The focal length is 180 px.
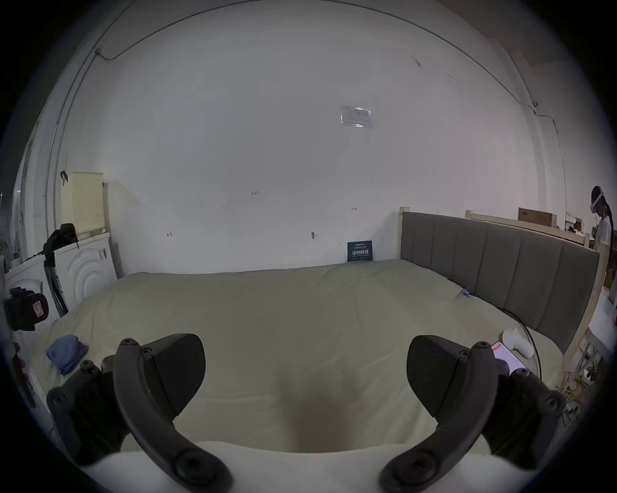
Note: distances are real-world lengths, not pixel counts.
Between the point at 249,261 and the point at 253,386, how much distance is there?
0.86 meters

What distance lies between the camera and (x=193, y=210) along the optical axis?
0.99m

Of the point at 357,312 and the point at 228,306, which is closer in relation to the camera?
the point at 357,312

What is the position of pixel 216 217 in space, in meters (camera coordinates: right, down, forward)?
(-0.564, -0.178, 1.021)

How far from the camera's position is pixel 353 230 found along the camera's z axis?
3.765 ft

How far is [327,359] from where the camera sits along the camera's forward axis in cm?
38.9

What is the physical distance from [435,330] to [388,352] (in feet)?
0.58

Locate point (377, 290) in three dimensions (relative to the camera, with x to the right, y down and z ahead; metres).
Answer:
(0.281, 0.180, 0.701)

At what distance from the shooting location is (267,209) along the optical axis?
3.455 ft

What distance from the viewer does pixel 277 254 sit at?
3.665 feet

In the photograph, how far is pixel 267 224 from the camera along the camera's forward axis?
107.2 centimetres

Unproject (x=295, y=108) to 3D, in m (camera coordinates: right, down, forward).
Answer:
(-0.081, -0.867, 0.929)

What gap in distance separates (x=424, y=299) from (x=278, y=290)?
60.2cm

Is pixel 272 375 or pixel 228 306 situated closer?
pixel 272 375

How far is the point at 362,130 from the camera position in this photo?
1009 mm

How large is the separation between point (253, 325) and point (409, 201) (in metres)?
1.23

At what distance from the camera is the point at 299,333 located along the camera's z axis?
1.616 feet

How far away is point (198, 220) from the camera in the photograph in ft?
3.31

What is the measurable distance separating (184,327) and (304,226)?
0.83m

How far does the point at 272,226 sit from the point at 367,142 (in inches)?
32.23

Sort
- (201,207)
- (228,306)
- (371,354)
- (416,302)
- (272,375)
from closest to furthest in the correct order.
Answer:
(272,375) < (371,354) < (416,302) < (228,306) < (201,207)

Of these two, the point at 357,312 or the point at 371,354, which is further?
the point at 357,312

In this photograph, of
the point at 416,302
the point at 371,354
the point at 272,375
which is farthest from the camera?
the point at 416,302
